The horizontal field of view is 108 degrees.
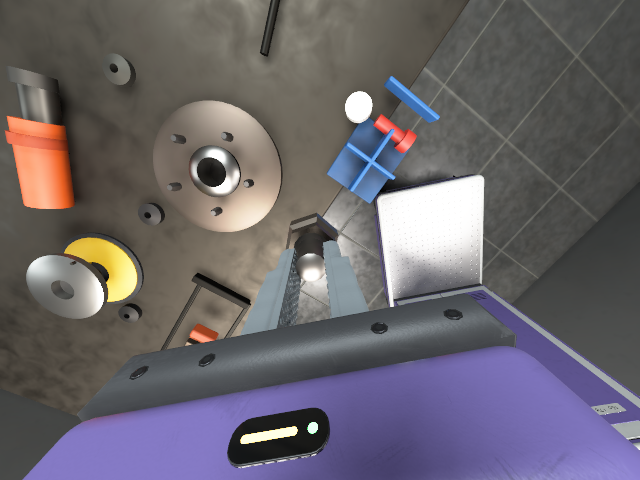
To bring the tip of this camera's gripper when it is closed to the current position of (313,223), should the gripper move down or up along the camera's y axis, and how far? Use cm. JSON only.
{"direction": "up", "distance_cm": 2.9}

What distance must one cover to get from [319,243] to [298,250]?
0.02m

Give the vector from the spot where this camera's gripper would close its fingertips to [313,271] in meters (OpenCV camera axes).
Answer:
(0.002, 0.007, -0.026)

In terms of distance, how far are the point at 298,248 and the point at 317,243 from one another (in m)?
0.02

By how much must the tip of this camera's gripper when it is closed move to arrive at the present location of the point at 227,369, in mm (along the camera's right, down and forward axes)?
(-18, 20, -123)

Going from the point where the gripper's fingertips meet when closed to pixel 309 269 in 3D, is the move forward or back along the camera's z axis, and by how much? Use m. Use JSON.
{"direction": "back", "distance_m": 0.027}

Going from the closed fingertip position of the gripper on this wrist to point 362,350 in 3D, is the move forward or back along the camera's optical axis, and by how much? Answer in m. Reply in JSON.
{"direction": "back", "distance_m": 0.126}

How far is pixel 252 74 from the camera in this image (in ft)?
1.47

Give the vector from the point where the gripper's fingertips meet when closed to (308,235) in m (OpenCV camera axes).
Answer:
(-0.003, -0.019, 0.005)

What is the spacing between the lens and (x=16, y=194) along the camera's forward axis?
20.10 inches

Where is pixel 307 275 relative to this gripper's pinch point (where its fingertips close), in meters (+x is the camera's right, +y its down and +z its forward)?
(-0.002, 0.010, -0.024)

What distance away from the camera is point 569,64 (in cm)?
112.4

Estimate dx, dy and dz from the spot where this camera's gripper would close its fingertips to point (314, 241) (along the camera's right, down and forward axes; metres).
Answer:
(0.002, -0.014, 0.000)

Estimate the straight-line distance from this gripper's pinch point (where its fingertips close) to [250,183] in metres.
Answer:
0.31

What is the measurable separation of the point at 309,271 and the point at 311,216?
0.229ft

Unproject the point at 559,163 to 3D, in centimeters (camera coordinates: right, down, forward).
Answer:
(131.2, -41.9, 126.9)

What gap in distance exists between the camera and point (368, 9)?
42.1 cm

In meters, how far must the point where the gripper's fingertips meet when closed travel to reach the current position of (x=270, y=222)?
0.38

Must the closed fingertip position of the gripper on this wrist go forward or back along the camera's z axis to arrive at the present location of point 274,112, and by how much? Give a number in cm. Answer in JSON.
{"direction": "forward", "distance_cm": 28.5}

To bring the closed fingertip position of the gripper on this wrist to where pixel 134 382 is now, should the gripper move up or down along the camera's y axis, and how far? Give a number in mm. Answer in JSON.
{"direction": "down", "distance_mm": 25}
